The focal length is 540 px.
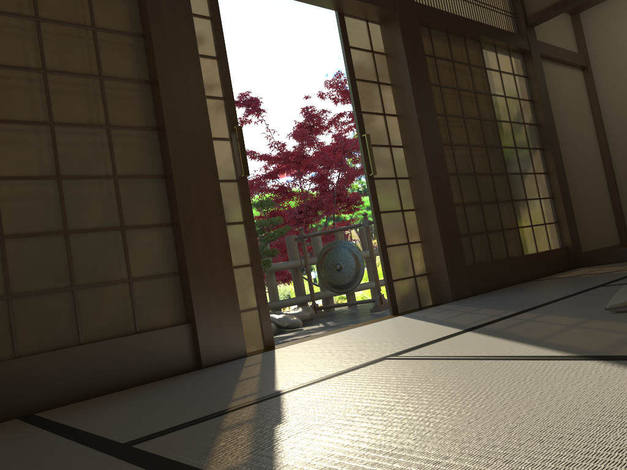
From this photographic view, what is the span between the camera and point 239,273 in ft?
10.1

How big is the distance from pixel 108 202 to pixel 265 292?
1.03m

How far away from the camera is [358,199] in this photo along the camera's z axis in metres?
8.51

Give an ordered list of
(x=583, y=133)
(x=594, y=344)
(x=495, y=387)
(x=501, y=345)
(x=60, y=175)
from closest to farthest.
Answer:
(x=495, y=387) → (x=594, y=344) → (x=501, y=345) → (x=60, y=175) → (x=583, y=133)

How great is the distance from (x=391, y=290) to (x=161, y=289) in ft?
5.76

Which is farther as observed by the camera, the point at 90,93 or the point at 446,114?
the point at 446,114

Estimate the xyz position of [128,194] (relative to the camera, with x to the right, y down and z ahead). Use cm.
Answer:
(-89, -19, 263)

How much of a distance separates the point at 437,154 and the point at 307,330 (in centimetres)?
189

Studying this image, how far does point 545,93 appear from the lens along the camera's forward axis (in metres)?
5.49

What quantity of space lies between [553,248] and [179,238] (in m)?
3.91

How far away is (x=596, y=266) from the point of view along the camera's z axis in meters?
5.00

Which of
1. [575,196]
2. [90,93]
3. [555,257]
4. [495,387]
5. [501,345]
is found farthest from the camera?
[575,196]

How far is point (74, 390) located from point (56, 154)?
1.04 metres

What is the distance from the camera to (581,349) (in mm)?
1556

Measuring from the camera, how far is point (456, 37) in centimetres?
478

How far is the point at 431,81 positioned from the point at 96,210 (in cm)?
297

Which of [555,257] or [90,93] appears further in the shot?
[555,257]

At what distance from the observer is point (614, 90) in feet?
20.4

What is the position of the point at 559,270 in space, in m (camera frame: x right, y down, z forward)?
(2.34, 0.33, 5.15)

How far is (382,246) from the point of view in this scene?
3.85 meters

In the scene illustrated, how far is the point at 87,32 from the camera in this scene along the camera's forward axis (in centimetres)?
264

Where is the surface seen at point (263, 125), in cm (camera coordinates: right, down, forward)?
(-98, -215, 1066)

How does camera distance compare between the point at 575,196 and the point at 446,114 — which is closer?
the point at 446,114
